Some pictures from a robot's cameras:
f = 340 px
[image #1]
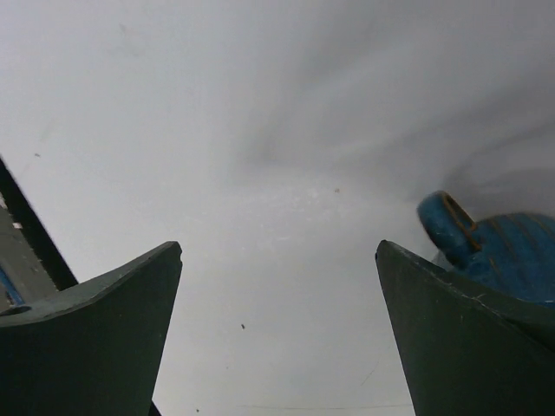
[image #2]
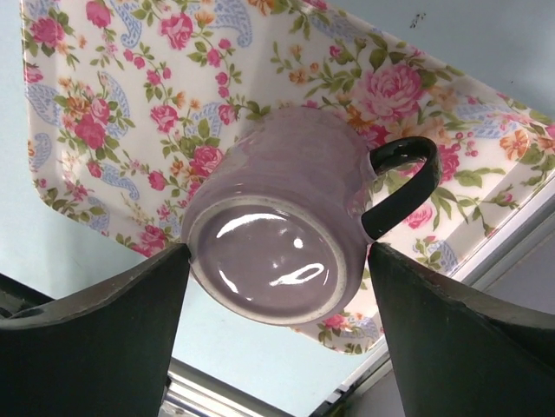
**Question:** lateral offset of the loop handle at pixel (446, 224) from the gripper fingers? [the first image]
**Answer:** Right by 2.8 in.

